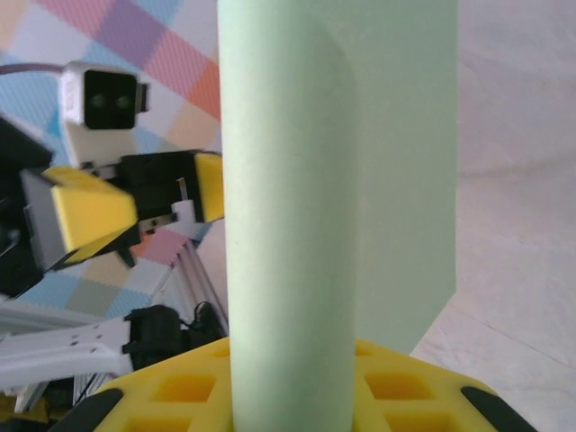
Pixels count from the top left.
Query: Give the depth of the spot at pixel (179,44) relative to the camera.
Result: I'd estimate 628 millimeters.
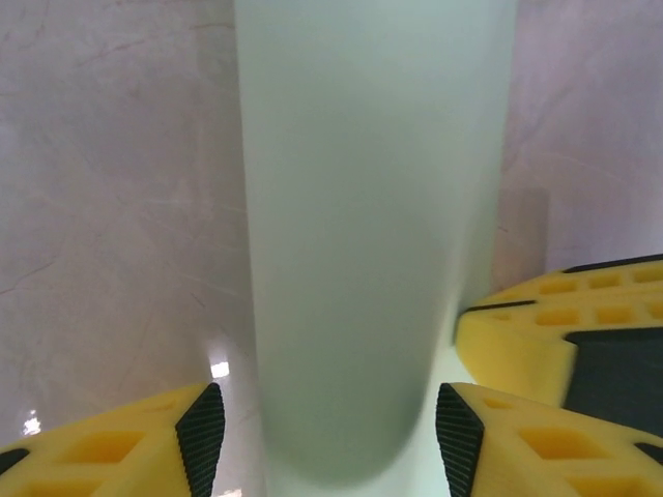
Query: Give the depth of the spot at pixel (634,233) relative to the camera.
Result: I'd estimate 160 millimeters.
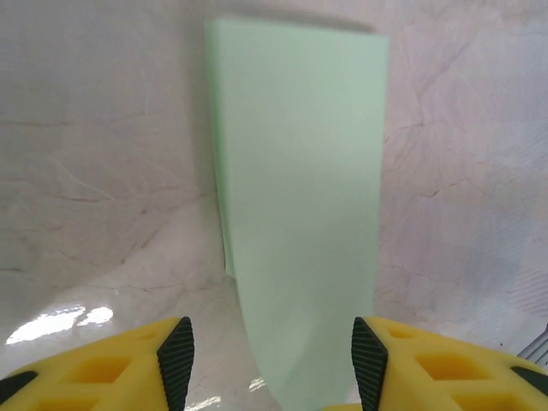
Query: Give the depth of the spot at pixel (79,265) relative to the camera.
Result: I'd estimate 107 millimeters.
